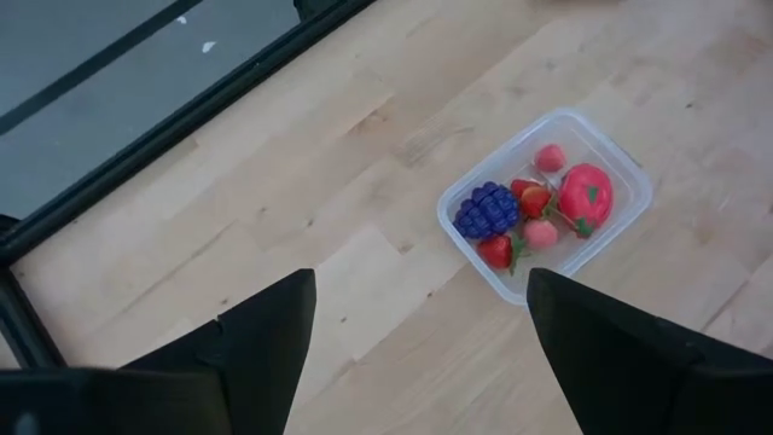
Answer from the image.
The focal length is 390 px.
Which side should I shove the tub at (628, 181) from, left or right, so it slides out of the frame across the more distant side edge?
right
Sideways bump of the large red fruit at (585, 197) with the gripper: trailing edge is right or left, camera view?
left
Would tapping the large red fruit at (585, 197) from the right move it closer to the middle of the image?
yes
